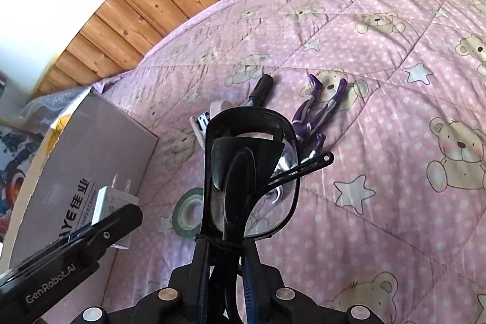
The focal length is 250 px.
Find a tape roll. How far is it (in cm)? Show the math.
Position in the image: (188, 210)
Edges: (183, 237), (190, 189)
Size in the image = √((190 - 183)² + (237 - 189)²) = 49 px
True size ≈ 4.6 cm
Distance from the camera = focal length × true size / size in the image = 250 × 4.6 / 49 = 23.5 cm
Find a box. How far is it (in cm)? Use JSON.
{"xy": [92, 143], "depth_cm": 25.3}
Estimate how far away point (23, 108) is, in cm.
69.1
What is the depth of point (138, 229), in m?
0.269
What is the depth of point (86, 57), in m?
0.607
